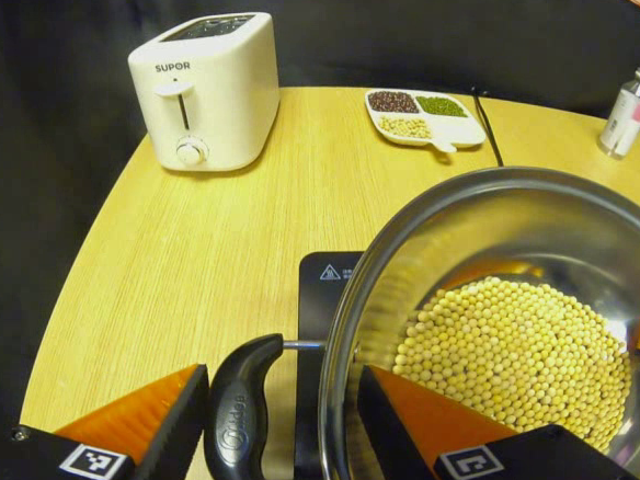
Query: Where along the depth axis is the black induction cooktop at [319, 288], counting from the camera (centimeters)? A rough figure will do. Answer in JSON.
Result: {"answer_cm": 23}
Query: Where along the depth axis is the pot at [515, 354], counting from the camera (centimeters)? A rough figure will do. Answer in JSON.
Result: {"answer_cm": 17}
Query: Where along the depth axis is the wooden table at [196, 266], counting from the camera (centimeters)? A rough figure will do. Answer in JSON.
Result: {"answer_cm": 29}
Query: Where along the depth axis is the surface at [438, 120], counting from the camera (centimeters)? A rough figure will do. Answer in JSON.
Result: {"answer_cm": 44}
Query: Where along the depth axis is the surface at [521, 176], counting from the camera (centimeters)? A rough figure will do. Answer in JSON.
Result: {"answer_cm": 17}
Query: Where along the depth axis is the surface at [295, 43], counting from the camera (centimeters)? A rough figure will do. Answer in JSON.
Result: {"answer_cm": 50}
